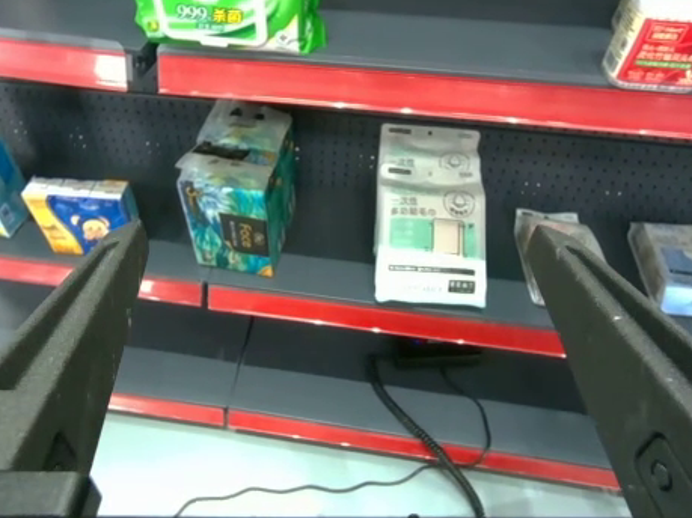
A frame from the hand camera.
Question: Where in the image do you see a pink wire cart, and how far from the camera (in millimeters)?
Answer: I can't spot any pink wire cart.

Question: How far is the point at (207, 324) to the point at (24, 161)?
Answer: approx 533 mm

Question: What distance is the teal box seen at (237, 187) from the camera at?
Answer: Close to 674 mm.

